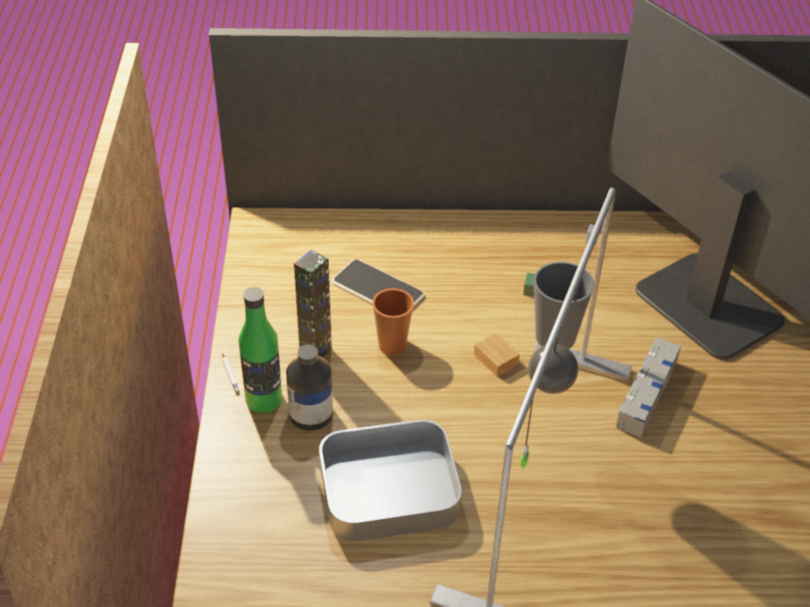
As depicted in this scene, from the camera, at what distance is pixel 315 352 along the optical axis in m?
1.767

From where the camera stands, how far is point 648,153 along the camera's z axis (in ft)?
6.623

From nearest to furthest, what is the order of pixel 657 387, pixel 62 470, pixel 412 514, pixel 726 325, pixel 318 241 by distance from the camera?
1. pixel 62 470
2. pixel 412 514
3. pixel 657 387
4. pixel 726 325
5. pixel 318 241

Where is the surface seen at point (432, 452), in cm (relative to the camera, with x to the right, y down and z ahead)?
(4.2, 22.8, 181.1)

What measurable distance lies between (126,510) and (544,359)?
82.2 centimetres

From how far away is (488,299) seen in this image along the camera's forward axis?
205.9 centimetres

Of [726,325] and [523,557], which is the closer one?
[523,557]

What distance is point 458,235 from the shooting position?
7.148 ft

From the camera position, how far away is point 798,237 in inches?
71.20

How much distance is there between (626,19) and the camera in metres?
3.987

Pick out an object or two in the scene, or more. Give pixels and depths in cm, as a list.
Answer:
- bottle [309, 390]: 177.5 cm
- ball [555, 370]: 153.0 cm

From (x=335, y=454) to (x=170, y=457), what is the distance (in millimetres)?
625

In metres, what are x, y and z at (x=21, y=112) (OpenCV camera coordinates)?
(-1.147, -0.572, 3.545)

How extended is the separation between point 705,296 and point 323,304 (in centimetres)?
65.0

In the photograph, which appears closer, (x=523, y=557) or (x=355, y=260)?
(x=523, y=557)

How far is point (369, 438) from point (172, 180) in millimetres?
1727

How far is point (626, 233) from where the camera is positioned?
7.186 feet

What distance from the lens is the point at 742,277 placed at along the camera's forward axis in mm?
2109
